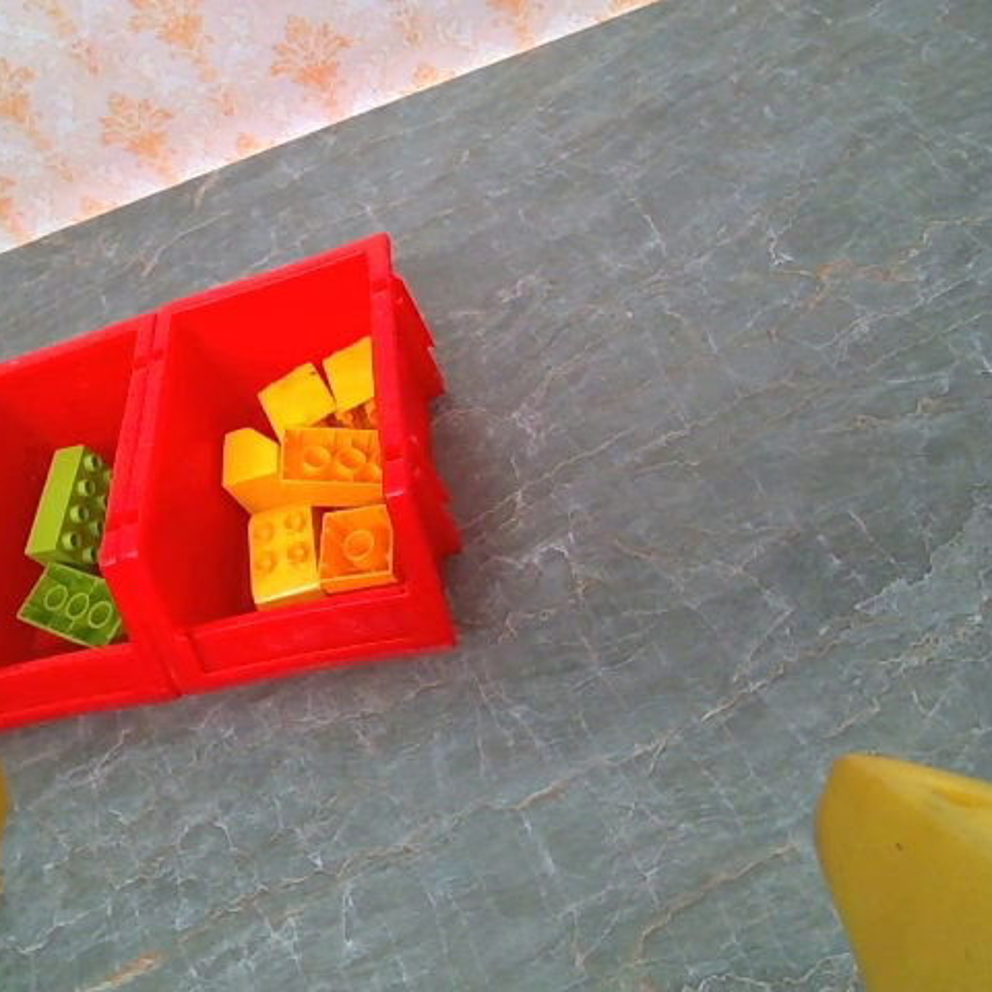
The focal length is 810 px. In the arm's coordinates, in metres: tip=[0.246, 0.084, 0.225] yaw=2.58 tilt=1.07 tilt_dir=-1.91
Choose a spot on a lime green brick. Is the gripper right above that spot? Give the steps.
Lime green brick: at (69, 604)
Spot straight below the gripper: (660, 932)
Error right in the image ≈ -0.250 m
Error up in the image ≈ 0.143 m
Image right, in the arm's axes = (cos(yaw), sin(yaw)) = (cos(2.58), sin(2.58)) = (-0.846, 0.533)
Image up, in the arm's axes = (-sin(yaw), cos(yaw)) = (-0.533, -0.846)
Move = error right × image right + error up × image up = -0.250 × (-0.846, 0.533) + 0.143 × (-0.533, -0.846) = (0.135, -0.254) m
Target = tip + move = (0.246, 0.084) + (0.135, -0.254) = (0.381, -0.170) m
Distance to move = √(0.135² + (-0.254)²) = 0.288 m
Lined up (within 0.02 m)? 0.288 ≥ 0.02, so no
